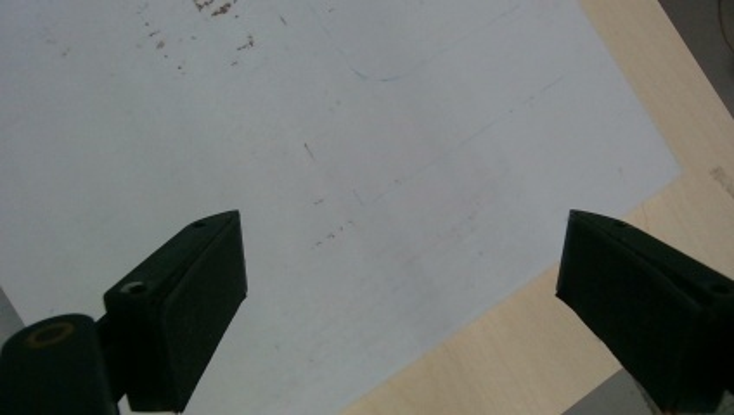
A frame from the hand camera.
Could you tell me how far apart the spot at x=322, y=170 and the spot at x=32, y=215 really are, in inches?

8 inches

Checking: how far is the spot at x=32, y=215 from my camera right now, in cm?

27 centimeters

